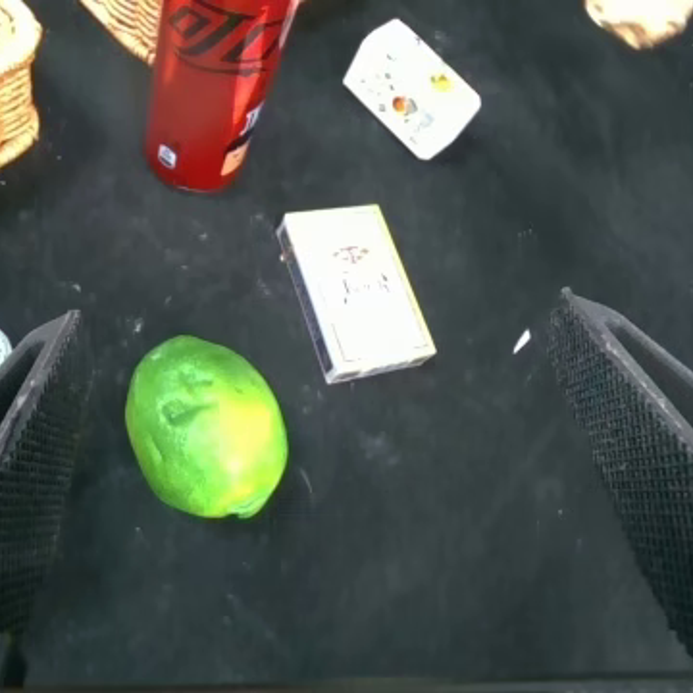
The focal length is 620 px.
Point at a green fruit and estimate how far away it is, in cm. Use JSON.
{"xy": [206, 426], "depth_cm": 24.4}
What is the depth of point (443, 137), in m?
0.403
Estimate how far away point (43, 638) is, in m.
0.251
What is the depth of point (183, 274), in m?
0.334
